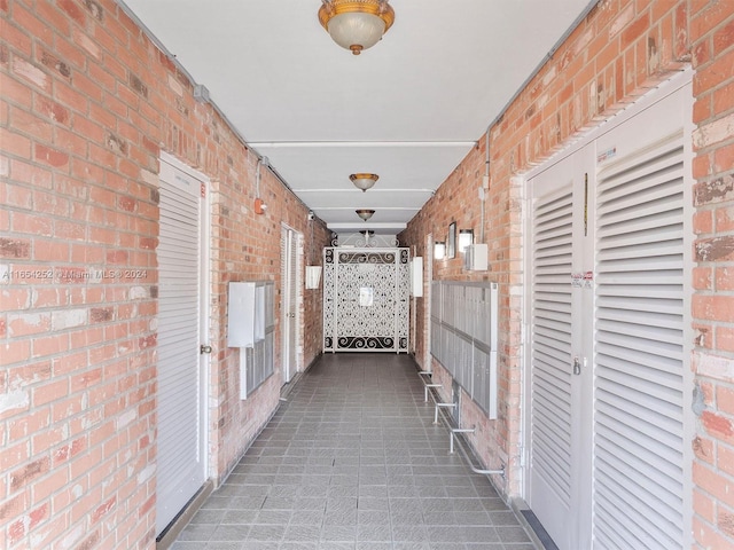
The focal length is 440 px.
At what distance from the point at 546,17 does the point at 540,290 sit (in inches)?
55.0

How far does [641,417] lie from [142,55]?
2.55 meters

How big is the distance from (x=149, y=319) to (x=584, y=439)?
81.6 inches

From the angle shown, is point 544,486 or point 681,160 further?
point 544,486

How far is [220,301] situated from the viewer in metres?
3.12

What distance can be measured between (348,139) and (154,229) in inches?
72.8

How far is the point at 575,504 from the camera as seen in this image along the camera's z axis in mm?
2107

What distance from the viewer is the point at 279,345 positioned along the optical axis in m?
5.08

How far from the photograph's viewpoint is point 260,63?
230cm

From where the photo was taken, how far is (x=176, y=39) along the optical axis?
6.84ft

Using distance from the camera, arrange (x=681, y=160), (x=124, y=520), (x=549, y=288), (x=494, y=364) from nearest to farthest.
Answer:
(x=681, y=160) < (x=124, y=520) < (x=549, y=288) < (x=494, y=364)

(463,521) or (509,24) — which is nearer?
(509,24)

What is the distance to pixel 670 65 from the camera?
1.39 meters

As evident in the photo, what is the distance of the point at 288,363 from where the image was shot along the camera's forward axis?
6.04m

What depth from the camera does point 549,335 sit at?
2449 mm

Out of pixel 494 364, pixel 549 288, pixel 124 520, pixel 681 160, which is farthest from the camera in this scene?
pixel 494 364

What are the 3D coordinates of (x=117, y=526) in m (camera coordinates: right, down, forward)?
(-1.00, 1.01, 1.79)

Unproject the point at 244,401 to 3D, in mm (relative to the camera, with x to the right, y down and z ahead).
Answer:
(-1014, 1052, 3689)

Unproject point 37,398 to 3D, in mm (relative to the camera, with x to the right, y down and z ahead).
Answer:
(-1005, 376, 1354)

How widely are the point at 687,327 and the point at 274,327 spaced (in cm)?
371

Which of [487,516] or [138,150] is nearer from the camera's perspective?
[138,150]

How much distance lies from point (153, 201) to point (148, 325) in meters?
0.60

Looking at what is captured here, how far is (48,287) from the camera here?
4.63 feet
